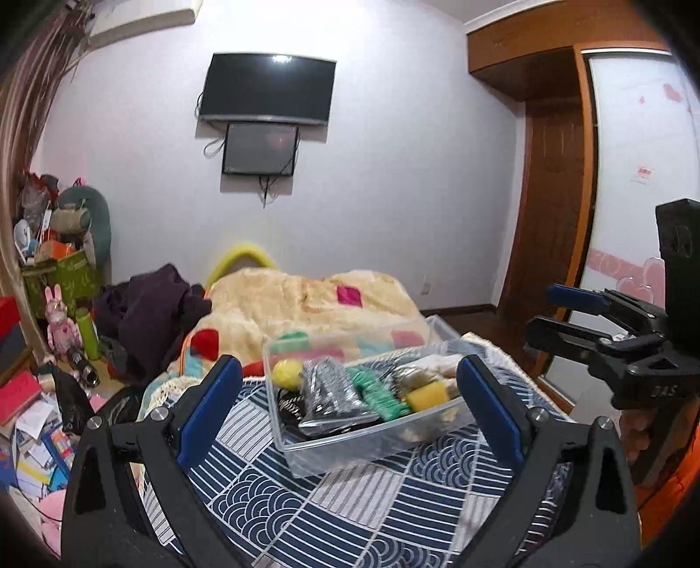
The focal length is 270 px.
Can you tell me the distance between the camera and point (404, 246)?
1.841m

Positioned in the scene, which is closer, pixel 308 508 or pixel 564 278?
pixel 308 508

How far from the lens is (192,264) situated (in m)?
1.401

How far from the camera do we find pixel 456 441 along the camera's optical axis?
26.2cm

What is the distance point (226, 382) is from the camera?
9.4 cm

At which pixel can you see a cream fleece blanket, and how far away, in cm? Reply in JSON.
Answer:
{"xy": [306, 302], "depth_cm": 78.9}

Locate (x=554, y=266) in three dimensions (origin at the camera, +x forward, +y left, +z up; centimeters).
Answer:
(166.4, -159.8, 13.1)

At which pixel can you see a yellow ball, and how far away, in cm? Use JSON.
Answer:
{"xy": [286, 374], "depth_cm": 30.0}

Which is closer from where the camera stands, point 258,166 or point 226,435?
point 226,435

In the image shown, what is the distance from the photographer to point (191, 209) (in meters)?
1.294

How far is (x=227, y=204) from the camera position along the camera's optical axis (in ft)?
4.464

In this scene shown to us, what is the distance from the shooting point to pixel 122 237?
3.826ft

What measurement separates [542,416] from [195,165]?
5.366 feet

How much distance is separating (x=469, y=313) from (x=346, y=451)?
7.755 ft

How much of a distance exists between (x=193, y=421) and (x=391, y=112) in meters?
1.836

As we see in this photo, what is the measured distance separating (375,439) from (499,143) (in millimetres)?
2433

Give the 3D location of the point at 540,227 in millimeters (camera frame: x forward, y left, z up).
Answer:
(1791, -1567, 460)

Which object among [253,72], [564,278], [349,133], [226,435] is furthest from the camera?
[564,278]

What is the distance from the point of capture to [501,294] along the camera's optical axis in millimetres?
2260
